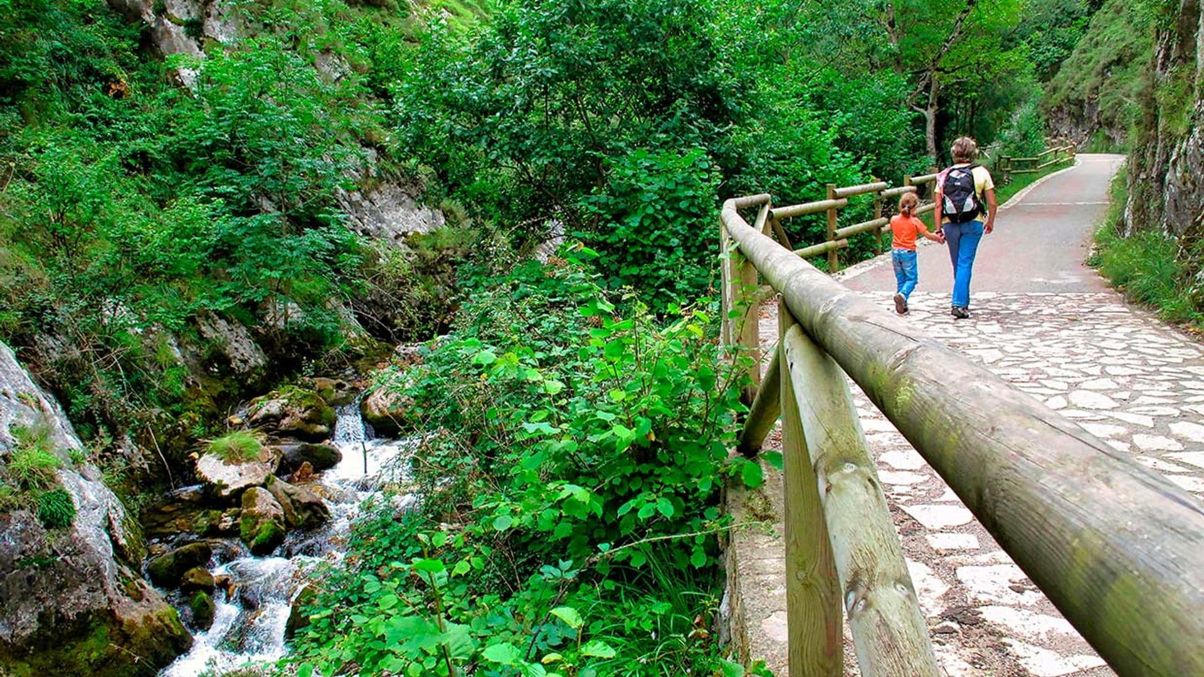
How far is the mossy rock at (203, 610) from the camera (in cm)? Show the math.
Edge pixels: (200, 590), (205, 631)
Real size ≈ 33.4 cm
Size in the image = √((205 − 200)² + (631 − 590)²) = 41 px
Focal length ≈ 680 px
Depth = focal length × real size / size in the image = 680 × 33.4 / 41 = 554.0 cm
